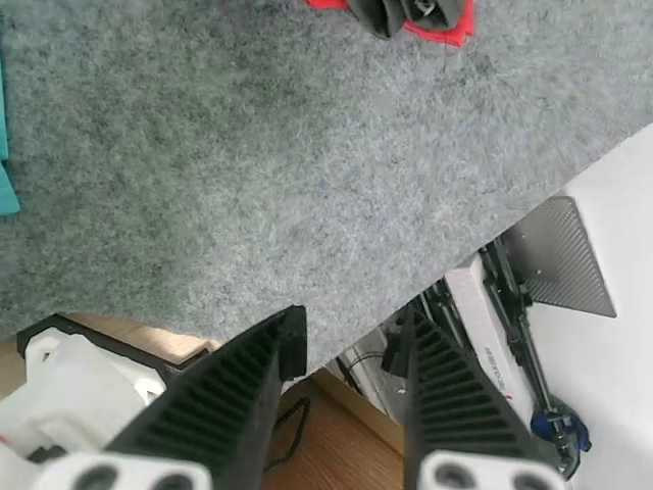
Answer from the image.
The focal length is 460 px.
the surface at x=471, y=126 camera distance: 28 cm.
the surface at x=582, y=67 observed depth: 31 cm.
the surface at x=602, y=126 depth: 33 cm.
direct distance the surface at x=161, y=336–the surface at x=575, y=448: 107 cm.
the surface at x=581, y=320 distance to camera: 91 cm.
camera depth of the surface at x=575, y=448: 100 cm.
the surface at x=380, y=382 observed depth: 106 cm.
